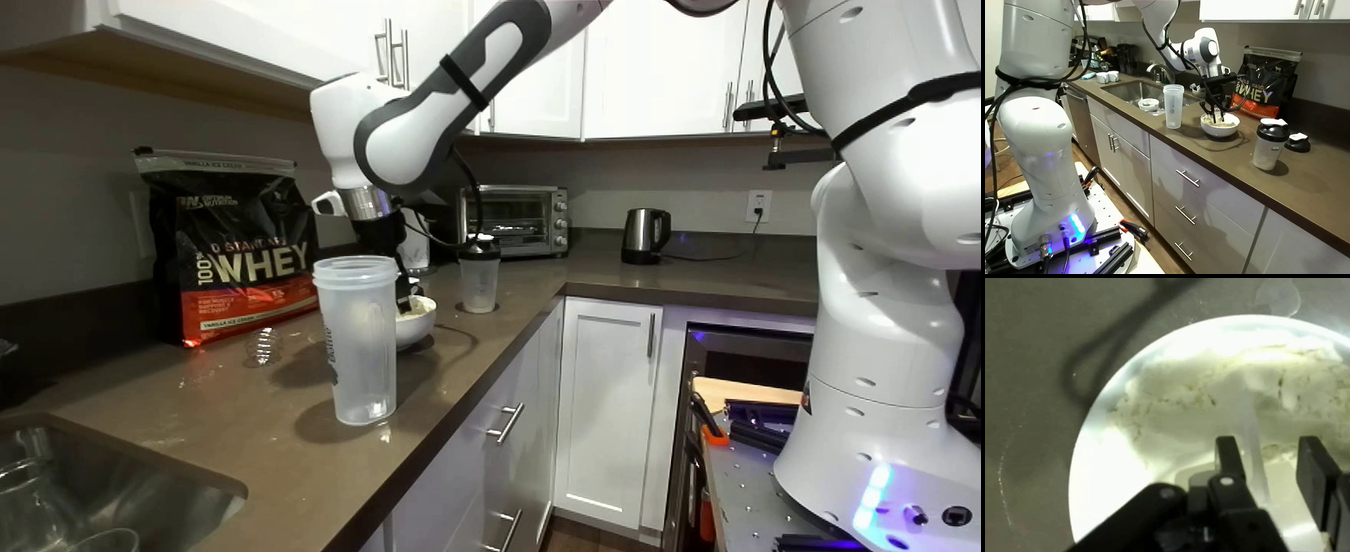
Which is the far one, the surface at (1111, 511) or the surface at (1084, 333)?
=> the surface at (1084, 333)
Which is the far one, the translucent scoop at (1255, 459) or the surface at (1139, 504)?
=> the translucent scoop at (1255, 459)
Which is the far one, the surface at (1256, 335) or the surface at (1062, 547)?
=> the surface at (1062, 547)
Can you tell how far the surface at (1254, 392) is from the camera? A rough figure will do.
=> 18 centimeters
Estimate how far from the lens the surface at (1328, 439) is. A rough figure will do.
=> 17 centimeters
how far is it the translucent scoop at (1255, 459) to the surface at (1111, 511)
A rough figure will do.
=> 7 centimeters
